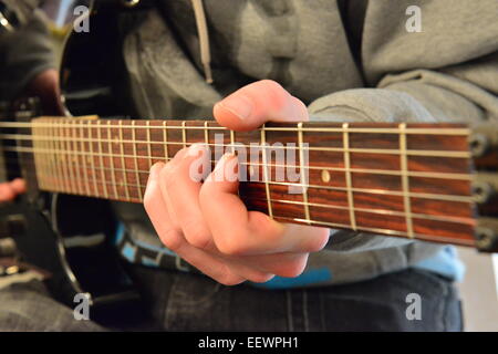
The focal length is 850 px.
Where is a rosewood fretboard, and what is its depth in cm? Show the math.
Pixel: (333, 170)
Endpoints: (34, 147), (469, 187)
Apparent span = sqrt((469 - 34)^2 + (187 - 147)^2) = 437 px
Actual span ≈ 38.0 cm
Distance = focal length * actual span / apparent span = 850 * 38.0 / 437 = 73.9 cm
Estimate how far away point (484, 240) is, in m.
0.651
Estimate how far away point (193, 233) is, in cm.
82.6
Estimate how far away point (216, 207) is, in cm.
78.5
